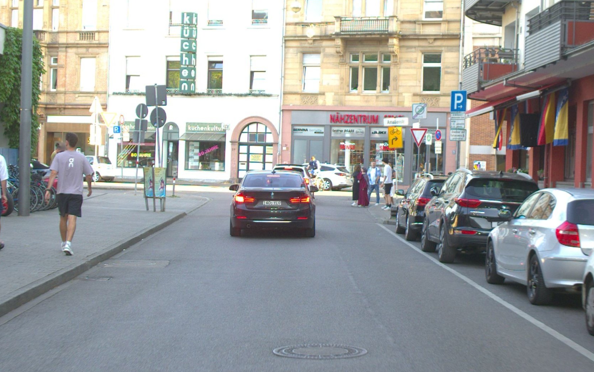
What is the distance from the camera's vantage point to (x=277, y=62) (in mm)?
71851

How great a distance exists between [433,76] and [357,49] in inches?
185

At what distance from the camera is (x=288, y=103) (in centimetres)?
7143

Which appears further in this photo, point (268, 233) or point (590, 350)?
point (268, 233)

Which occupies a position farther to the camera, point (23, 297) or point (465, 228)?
point (465, 228)

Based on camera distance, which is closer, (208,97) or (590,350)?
(590,350)

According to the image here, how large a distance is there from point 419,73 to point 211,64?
1307 centimetres

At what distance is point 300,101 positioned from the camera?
71.2 m

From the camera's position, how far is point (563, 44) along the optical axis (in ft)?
91.7

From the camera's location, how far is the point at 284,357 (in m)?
10.1

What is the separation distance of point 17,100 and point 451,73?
43057 mm

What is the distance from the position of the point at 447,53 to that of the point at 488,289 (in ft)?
172

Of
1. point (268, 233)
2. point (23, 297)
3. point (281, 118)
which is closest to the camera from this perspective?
point (23, 297)

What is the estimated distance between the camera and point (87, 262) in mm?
18197

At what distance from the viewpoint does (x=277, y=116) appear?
71.8 meters

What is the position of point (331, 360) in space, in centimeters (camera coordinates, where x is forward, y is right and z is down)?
(991, 28, 140)

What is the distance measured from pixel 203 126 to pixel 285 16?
8.22m

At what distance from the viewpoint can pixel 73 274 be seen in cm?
1621

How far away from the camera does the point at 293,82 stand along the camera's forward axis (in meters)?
71.2

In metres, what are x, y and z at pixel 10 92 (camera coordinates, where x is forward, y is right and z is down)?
(34.57, -8.11, -2.63)

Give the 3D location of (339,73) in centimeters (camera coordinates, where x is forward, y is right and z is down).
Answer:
(7012, 241, -638)

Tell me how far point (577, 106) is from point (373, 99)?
124 ft

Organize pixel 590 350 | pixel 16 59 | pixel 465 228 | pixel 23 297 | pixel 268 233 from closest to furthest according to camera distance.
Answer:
pixel 590 350 → pixel 23 297 → pixel 465 228 → pixel 268 233 → pixel 16 59
